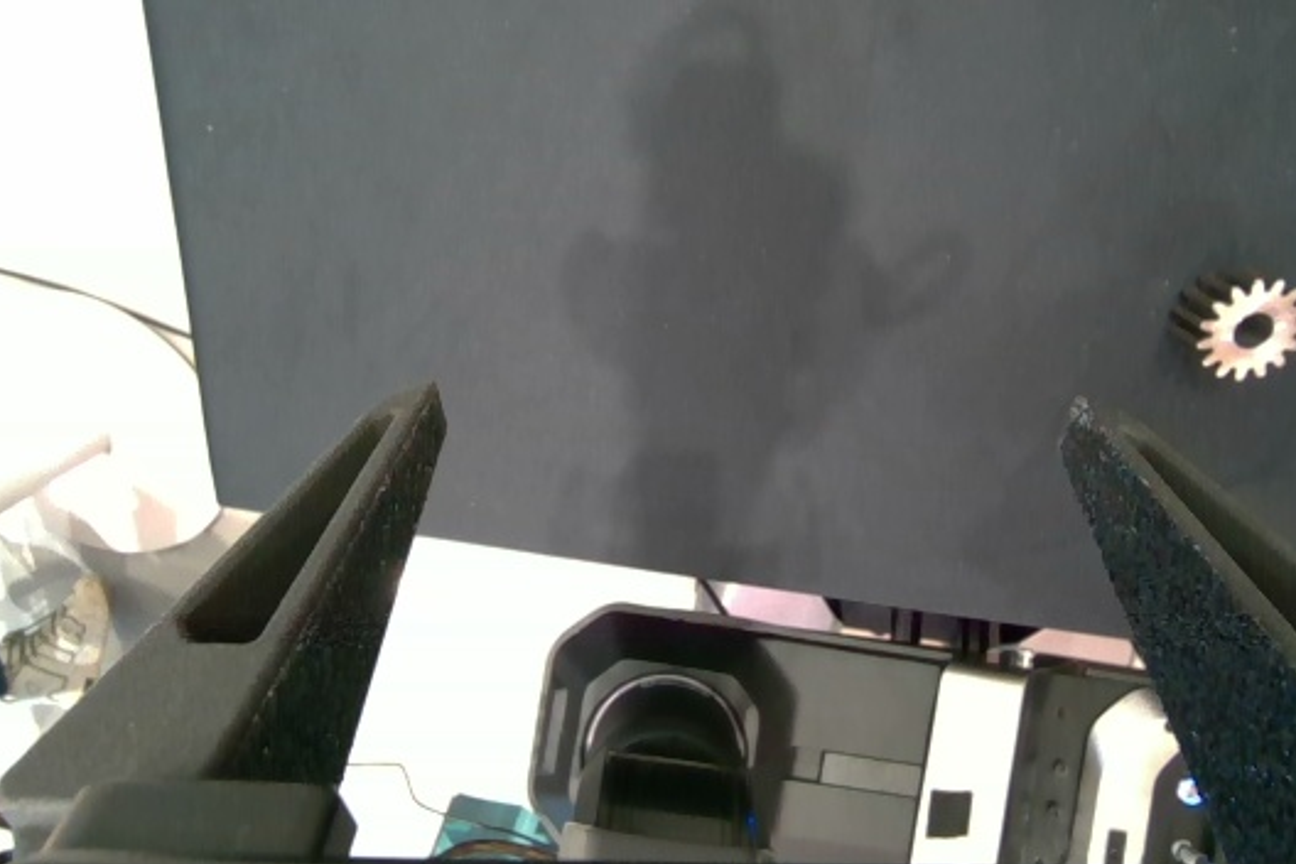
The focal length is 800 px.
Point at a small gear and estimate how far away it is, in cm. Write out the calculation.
Position in the image: (1240, 322)
Edges: (1238, 381), (1244, 278)
Size in the image = √((1244 - 1238)² + (381 - 278)²) = 103 px
True size ≈ 4.2 cm
Distance from the camera = focal length × true size / size in the image = 800 × 4.2 / 103 = 32.6 cm
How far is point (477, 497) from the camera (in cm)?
39.4
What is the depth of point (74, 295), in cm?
109.5
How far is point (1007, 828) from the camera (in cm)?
49.7
